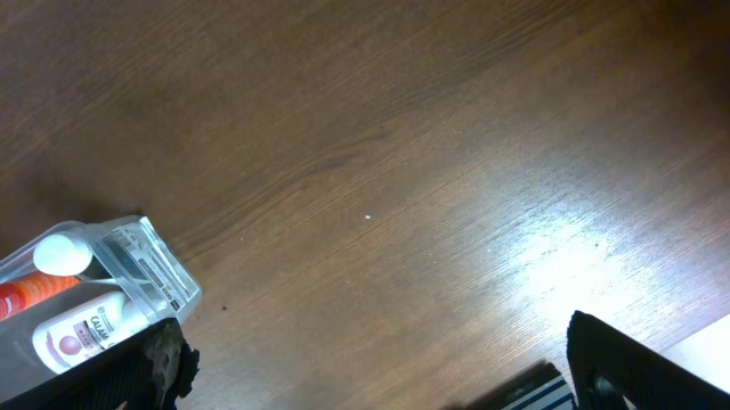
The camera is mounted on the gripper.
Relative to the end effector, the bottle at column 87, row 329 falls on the left.
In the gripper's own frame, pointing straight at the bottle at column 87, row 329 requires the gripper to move down.
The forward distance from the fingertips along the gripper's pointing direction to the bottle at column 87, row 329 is 0.20 m.
